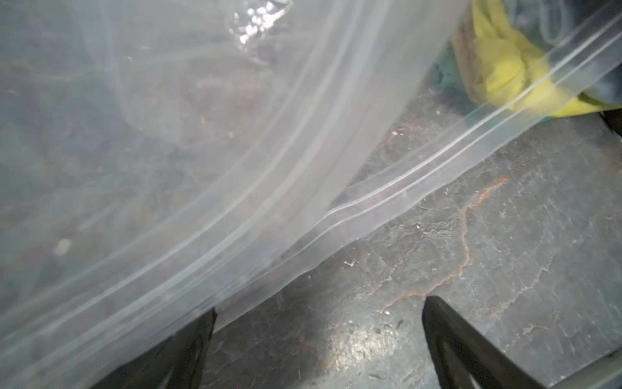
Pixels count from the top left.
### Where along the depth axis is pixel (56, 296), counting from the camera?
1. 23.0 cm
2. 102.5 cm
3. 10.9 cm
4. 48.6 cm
3.

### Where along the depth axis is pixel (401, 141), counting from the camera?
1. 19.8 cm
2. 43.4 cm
1.

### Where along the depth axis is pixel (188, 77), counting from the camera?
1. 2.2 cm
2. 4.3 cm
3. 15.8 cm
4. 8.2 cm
3.

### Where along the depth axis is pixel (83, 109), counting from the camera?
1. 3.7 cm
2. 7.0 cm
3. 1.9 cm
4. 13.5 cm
4.

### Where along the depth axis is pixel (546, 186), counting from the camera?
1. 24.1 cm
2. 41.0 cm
1.

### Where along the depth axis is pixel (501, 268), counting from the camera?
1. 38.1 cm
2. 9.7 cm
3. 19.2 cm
3.

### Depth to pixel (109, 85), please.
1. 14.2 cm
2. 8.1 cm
1.

